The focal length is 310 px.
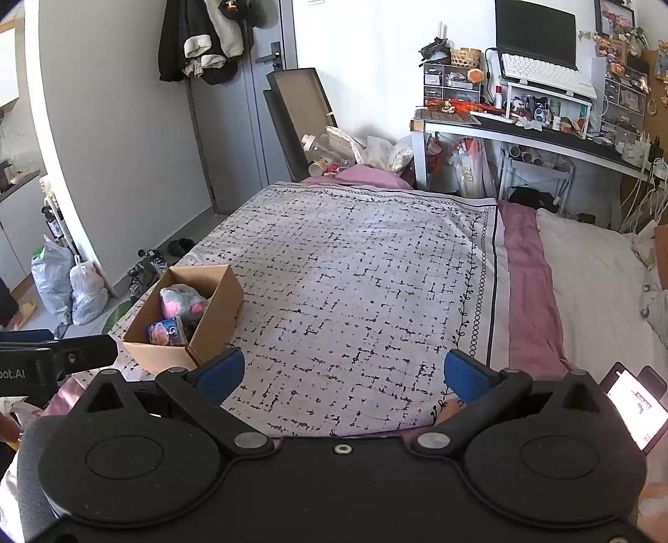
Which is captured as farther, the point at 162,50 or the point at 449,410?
the point at 162,50

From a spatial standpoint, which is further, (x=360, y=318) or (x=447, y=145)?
(x=447, y=145)

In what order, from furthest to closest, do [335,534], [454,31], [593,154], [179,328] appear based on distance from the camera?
[454,31] → [593,154] → [179,328] → [335,534]

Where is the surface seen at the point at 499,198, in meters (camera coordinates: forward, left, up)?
(1.118, -0.627, 0.310)

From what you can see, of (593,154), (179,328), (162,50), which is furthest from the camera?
(162,50)

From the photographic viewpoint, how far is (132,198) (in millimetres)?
1358

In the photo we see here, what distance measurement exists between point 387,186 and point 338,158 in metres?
0.297

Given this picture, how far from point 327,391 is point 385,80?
1.258 metres

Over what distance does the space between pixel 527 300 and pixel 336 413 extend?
1.288ft

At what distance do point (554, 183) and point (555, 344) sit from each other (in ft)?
3.100

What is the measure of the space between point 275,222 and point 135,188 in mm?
1118

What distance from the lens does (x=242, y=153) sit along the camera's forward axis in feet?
5.409

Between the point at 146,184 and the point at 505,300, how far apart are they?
1.749 metres

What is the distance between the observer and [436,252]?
65.8 centimetres

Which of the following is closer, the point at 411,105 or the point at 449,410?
the point at 449,410

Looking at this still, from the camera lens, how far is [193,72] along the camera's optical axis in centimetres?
124.4

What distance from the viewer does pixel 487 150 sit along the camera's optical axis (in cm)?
114.2

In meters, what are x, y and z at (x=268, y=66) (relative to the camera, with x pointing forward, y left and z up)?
(1.272, 0.375, 1.042)

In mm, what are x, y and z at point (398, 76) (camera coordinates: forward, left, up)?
(1118, -233, 844)

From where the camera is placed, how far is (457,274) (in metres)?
0.598

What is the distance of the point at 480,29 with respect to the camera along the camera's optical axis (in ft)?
2.779

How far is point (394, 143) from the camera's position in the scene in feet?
4.326

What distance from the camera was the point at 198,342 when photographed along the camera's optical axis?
0.418 meters
